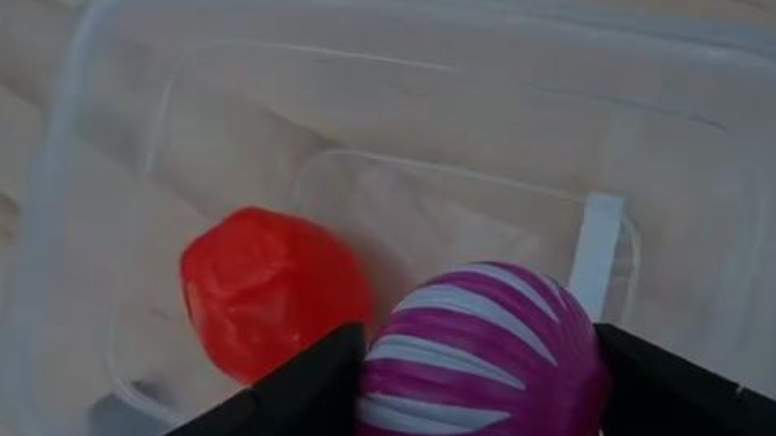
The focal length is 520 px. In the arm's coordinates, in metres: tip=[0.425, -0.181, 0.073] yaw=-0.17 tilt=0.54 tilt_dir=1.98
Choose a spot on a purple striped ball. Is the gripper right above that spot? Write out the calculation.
Purple striped ball: pixel (484, 378)
Going straight down, the gripper lands at: (481, 351)
Error right in the image: about 0.006 m
Error up in the image: about -0.002 m
Image right, in the arm's axes = (cos(yaw), sin(yaw)) = (cos(-0.17), sin(-0.17)) = (0.986, -0.169)
Image up, in the arm's axes = (-sin(yaw), cos(yaw)) = (0.169, 0.986)
Move = error right * image right + error up * image up = 0.006 * (0.986, -0.169) + (-0.002) * (0.169, 0.986) = (0.006, -0.003) m
Target = tip + move = (0.425, -0.181) + (0.006, -0.003) = (0.431, -0.184) m
Distance to move = sqrt(0.006^2 + (-0.003)^2) = 0.007 m
Lined up (within 0.02 m)? 0.007 < 0.02, so yes
